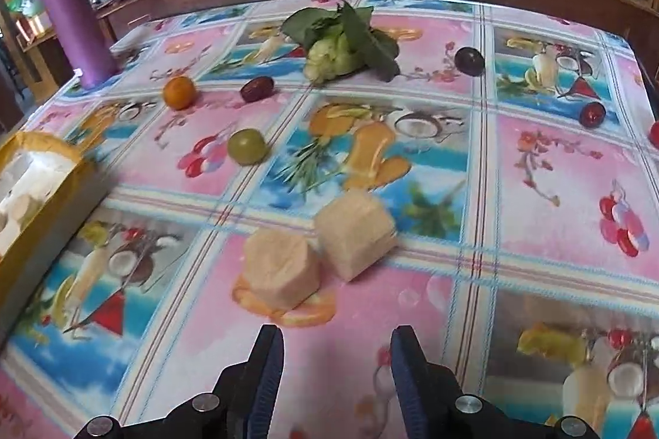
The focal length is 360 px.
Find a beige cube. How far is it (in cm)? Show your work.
Position in the image: (356, 232)
Edges: (331, 201), (376, 261)
Apparent span = √((376 − 331)² + (261 − 201)²) = 75 px
Real span ≈ 3.3 cm
Depth = focal length × real span ÷ apparent span = 360 × 3.3 ÷ 75 = 15.8 cm
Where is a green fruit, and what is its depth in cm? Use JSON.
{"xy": [245, 145], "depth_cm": 22.2}
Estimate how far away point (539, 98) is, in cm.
25.3
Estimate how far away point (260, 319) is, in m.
0.17
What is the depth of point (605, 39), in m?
0.27
